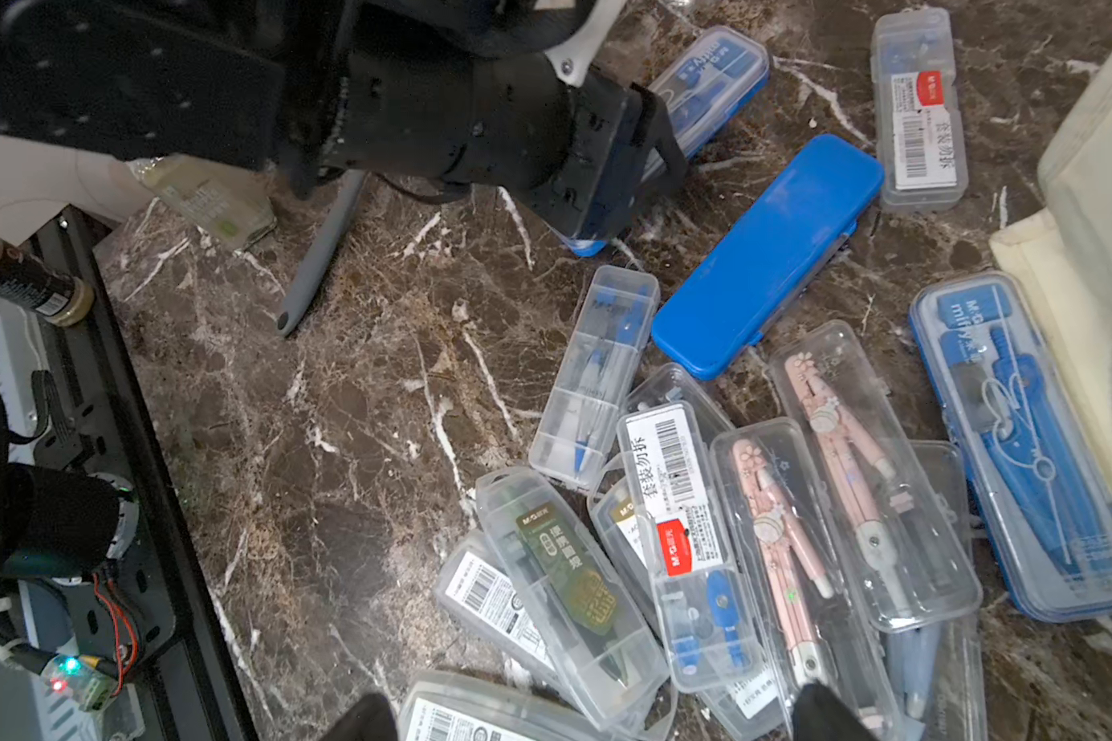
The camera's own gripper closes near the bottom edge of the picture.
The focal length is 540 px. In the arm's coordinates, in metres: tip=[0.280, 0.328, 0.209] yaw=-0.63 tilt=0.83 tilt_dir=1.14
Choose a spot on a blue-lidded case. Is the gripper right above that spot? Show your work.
Blue-lidded case: at (1051, 511)
Going straight down, the gripper lands at: (669, 659)
Error right in the picture ≈ 0.173 m
Error up in the picture ≈ 0.060 m
Picture right, in the arm's axes = (cos(yaw), sin(yaw)) = (cos(-0.63), sin(-0.63)) = (0.808, -0.589)
Picture up, in the arm's axes = (-sin(yaw), cos(yaw)) = (0.589, 0.808)
Move = error right × picture right + error up × picture up = 0.173 × (0.808, -0.589) + 0.060 × (0.589, 0.808) = (0.175, -0.053) m
Target = tip + move = (0.280, 0.328) + (0.175, -0.053) = (0.455, 0.275) m
Distance to move = √(0.175² + (-0.053)²) = 0.183 m
Lined up (within 0.02 m)? 0.183 ≥ 0.02, so no
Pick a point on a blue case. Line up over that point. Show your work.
Blue case: at (772, 250)
Going straight down, the gripper lands at: (669, 659)
Error right in the picture ≈ 0.066 m
Error up in the picture ≈ 0.203 m
Picture right, in the arm's axes = (cos(yaw), sin(yaw)) = (cos(-0.63), sin(-0.63)) = (0.808, -0.589)
Picture up, in the arm's axes = (-sin(yaw), cos(yaw)) = (0.589, 0.808)
Move = error right × picture right + error up × picture up = 0.066 × (0.808, -0.589) + 0.203 × (0.589, 0.808) = (0.173, 0.125) m
Target = tip + move = (0.280, 0.328) + (0.173, 0.125) = (0.453, 0.453) m
Distance to move = √(0.173² + 0.125²) = 0.213 m
Lined up before moving (within 0.02 m)? 0.213 ≥ 0.02, so no
